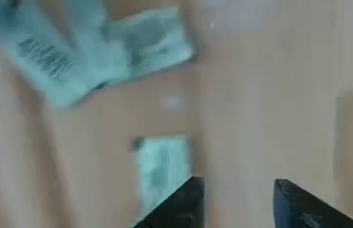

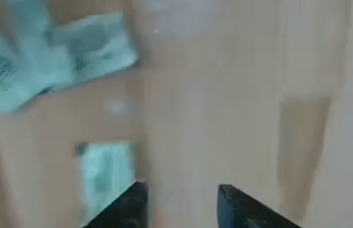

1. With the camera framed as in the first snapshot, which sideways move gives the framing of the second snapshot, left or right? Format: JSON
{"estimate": "right"}
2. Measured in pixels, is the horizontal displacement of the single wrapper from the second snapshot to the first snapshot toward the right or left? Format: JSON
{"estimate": "right"}
